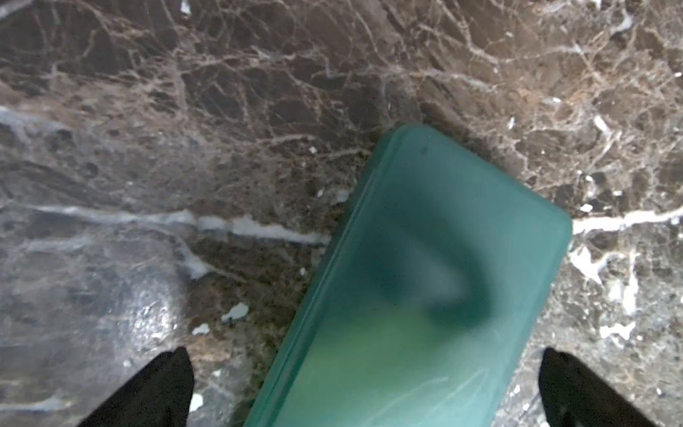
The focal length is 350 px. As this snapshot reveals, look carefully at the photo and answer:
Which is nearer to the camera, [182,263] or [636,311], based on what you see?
[182,263]

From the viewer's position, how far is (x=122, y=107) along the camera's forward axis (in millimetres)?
111

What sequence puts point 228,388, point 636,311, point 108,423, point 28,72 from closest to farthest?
point 108,423
point 28,72
point 228,388
point 636,311

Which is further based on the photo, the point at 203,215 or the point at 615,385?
the point at 615,385

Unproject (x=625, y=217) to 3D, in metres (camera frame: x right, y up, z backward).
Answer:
(0.124, -0.002, -0.143)

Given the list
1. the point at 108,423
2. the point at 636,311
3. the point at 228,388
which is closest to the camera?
the point at 108,423

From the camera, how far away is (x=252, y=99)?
4.55 inches

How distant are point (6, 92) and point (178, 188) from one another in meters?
0.052

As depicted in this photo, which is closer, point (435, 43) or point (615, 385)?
point (435, 43)

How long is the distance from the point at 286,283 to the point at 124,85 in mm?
77

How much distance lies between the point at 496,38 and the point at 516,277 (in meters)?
0.082

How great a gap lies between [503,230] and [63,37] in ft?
0.466

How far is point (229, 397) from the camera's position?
5.12 inches

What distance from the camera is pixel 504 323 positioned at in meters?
0.111

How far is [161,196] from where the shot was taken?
0.383 ft

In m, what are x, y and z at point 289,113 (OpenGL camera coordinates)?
(-0.017, 0.032, -0.118)

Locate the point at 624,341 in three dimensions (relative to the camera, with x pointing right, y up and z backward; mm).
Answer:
(126, -53, -152)

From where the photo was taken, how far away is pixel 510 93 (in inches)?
5.01

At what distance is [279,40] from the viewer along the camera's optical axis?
0.372ft

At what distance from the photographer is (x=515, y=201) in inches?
4.13

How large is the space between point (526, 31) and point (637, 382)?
0.507 ft

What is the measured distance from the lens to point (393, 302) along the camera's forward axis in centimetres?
10.5

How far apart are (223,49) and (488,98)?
0.095 m
